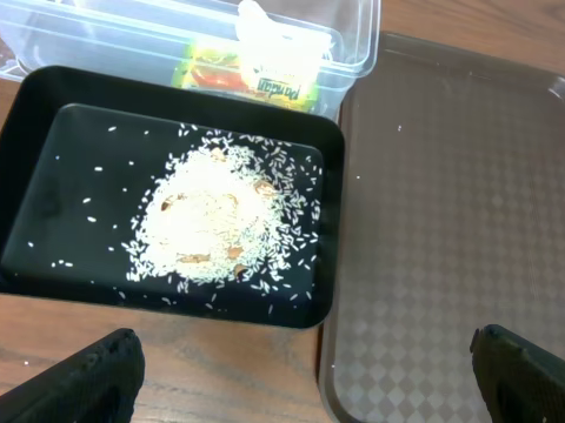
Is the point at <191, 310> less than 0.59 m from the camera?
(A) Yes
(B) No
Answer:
(A)
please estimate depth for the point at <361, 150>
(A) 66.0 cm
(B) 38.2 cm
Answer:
(B)
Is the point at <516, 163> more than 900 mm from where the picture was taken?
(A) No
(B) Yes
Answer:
(A)
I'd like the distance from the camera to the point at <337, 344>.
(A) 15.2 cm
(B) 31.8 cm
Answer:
(B)
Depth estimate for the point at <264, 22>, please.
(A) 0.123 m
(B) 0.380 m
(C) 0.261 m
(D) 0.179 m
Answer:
(B)
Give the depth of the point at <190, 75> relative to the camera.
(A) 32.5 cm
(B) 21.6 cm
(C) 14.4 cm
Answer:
(A)
